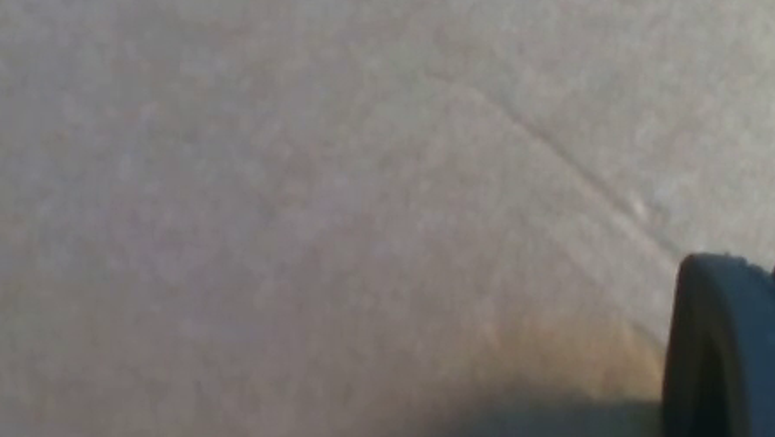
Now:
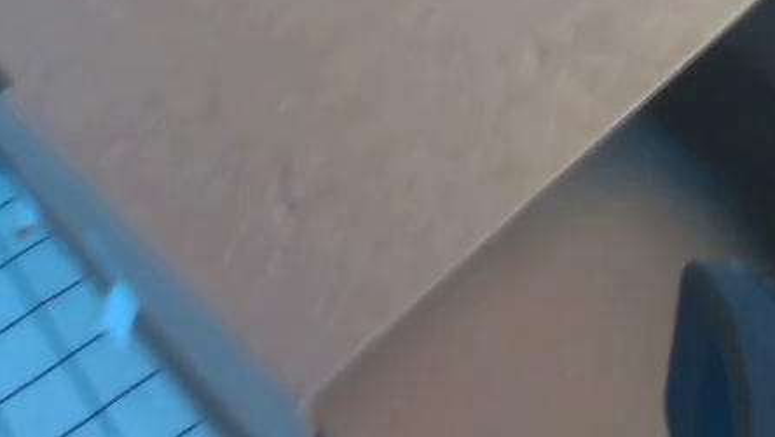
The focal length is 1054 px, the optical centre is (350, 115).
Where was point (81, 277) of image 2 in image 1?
out of view
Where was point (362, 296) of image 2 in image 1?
out of view
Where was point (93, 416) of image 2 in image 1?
out of view
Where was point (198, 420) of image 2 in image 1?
out of view
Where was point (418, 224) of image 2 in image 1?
out of view
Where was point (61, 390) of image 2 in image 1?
out of view
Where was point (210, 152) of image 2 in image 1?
out of view
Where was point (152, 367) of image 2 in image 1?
out of view
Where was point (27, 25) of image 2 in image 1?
out of view
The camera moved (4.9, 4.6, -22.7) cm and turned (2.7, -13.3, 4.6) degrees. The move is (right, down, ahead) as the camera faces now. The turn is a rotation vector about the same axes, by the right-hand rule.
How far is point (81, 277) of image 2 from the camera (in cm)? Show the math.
In image 1: out of view, so can't triangulate
Estimated depth ~ 63.7 cm
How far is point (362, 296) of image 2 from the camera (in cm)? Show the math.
In image 1: out of view, so can't triangulate
Estimated depth ~ 30.1 cm
